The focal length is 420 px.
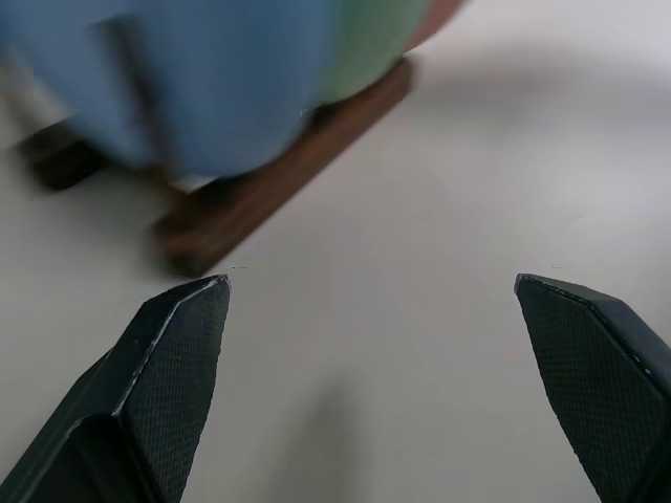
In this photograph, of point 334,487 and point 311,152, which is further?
point 311,152

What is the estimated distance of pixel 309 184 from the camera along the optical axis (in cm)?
22.5

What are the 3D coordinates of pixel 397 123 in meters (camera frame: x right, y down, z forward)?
(0.041, -0.085, 0.270)

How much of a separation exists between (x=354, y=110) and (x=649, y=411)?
0.671ft

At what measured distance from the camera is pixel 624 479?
0.211 ft

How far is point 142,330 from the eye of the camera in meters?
0.07

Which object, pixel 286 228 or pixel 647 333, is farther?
pixel 286 228

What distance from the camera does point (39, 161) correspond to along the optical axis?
0.615 feet

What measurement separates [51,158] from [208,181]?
7.6cm

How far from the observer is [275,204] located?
20.5 centimetres

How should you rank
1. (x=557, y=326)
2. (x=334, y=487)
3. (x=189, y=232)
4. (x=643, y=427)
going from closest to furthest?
(x=643, y=427)
(x=557, y=326)
(x=334, y=487)
(x=189, y=232)

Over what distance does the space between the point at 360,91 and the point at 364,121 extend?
0.063 ft

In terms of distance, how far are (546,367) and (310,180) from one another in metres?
0.16

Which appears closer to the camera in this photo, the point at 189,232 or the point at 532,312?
the point at 532,312

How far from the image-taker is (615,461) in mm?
66

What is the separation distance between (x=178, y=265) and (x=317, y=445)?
0.302 feet

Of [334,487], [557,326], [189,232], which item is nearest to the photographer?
[557,326]

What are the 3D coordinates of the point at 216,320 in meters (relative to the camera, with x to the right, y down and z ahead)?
(-0.027, 0.015, 0.092)

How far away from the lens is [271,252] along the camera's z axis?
0.19 meters

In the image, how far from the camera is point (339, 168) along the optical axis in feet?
0.78

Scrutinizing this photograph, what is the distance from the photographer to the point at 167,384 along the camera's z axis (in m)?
0.07

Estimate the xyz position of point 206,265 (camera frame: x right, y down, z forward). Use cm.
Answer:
(-5.5, 0.5, 17.7)
